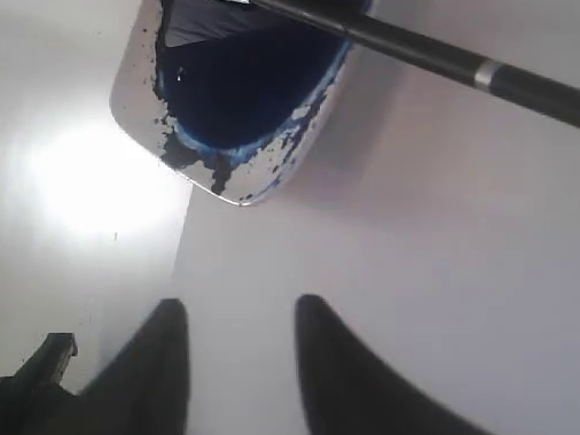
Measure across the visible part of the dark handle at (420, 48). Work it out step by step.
Real size ≈ 1.1 cm
Edge pixels: (414, 65), (426, 35)
Apparent size = √((426 - 414)² + (65 - 35)²) = 32 px
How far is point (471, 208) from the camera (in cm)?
20.3
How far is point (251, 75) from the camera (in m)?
0.319
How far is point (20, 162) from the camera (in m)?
0.731
